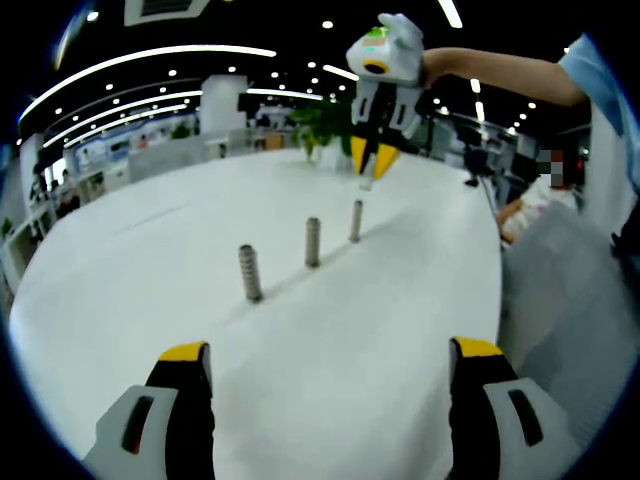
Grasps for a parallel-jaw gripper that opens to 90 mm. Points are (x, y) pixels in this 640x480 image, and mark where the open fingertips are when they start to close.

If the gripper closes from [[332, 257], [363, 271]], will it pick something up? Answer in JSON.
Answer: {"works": false, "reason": "misses"}

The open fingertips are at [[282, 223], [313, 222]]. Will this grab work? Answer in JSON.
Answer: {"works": false, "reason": "misses"}

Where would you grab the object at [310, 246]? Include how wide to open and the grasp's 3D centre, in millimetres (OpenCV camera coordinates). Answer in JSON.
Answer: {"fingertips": [[296, 244], [329, 243]], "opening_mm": 36, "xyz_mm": [-14, -1, 233]}

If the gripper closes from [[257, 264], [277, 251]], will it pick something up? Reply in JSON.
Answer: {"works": false, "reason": "misses"}

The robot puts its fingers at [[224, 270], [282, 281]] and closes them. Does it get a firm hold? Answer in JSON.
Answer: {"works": true}

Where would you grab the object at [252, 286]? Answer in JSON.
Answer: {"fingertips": [[236, 273], [267, 279]]}

